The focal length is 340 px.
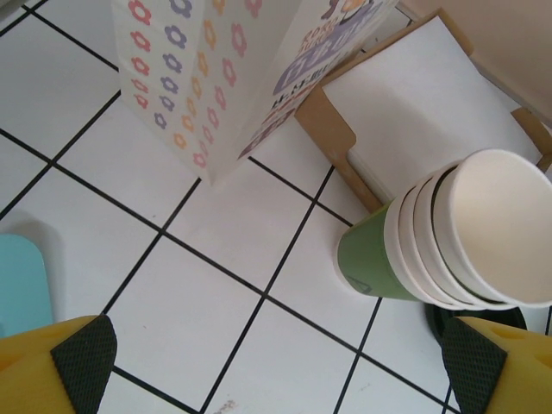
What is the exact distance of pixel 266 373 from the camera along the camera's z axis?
0.271 m

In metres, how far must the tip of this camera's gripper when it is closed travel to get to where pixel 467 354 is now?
0.047

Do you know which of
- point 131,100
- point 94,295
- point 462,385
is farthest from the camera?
point 131,100

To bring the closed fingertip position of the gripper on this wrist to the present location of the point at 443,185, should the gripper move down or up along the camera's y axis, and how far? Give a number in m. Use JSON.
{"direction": "up", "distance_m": 0.047}

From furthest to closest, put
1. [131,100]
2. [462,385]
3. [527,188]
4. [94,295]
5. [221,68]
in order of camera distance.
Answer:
1. [131,100]
2. [94,295]
3. [527,188]
4. [221,68]
5. [462,385]

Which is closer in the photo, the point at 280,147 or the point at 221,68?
the point at 221,68

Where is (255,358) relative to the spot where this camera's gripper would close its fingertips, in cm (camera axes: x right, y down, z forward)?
(-1.6, 8.5, 17.8)

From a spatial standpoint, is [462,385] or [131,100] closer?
[462,385]

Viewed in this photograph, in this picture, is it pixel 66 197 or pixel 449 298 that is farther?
pixel 66 197

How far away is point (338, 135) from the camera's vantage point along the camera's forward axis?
0.307 metres

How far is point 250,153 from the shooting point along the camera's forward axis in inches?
12.22

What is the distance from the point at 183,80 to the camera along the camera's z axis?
0.709ft

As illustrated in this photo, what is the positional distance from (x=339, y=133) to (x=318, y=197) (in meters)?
0.063

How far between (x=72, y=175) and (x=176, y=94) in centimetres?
11.0

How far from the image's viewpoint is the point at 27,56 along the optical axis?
0.279m

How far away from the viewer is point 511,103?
0.455 metres

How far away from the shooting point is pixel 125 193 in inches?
10.81

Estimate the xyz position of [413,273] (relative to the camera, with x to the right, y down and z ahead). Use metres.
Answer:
(0.082, 0.038, 0.201)

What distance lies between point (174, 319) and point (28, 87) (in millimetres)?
220

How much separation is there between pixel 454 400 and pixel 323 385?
0.135 meters

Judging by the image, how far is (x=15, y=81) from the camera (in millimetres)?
271

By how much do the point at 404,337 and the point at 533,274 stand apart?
0.479 ft

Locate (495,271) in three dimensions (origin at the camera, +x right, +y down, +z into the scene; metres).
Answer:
(0.136, 0.038, 0.207)

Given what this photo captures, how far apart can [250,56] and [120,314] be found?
204 mm

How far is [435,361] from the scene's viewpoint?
0.319 metres

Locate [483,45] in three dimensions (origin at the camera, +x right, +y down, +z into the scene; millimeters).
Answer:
(282, -221, 455)

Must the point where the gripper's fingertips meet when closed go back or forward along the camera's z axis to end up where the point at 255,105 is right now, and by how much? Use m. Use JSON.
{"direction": "forward", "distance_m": 0.087}
